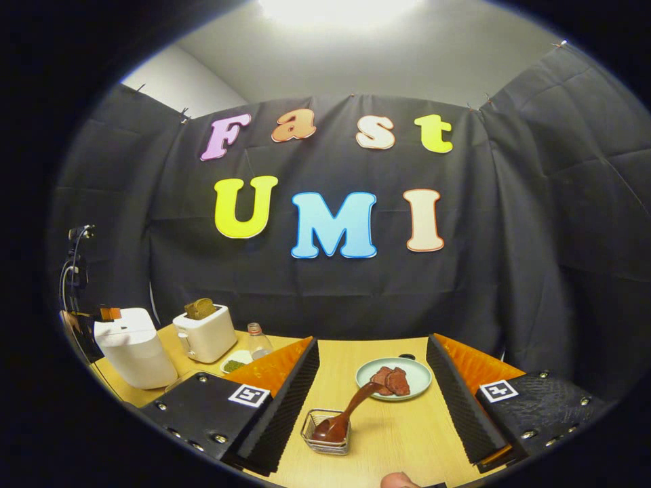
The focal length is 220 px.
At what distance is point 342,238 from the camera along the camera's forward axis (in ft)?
2.964

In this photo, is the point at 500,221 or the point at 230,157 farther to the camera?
the point at 230,157

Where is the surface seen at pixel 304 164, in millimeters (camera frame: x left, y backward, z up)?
(108, -942, 408)

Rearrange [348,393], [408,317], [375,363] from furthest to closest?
1. [408,317]
2. [375,363]
3. [348,393]

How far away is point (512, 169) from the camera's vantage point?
2.119 feet

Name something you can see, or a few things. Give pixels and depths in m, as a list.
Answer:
- pale green plate (422, 378): 0.413 m

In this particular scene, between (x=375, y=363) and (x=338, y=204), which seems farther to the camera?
(x=338, y=204)

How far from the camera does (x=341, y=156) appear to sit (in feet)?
3.026

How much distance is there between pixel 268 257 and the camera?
0.944 m

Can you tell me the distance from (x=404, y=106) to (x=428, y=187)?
56.6 cm

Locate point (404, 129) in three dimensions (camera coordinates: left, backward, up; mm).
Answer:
(-354, -888, 648)

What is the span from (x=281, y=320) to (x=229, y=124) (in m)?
1.206

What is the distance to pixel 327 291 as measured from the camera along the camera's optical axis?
89.4cm

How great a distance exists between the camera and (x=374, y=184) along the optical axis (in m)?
0.892

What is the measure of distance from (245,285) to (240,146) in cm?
78.1

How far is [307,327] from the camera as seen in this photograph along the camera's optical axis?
2.953 feet

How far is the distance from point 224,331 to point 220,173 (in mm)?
823

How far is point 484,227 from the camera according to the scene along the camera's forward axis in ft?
2.456
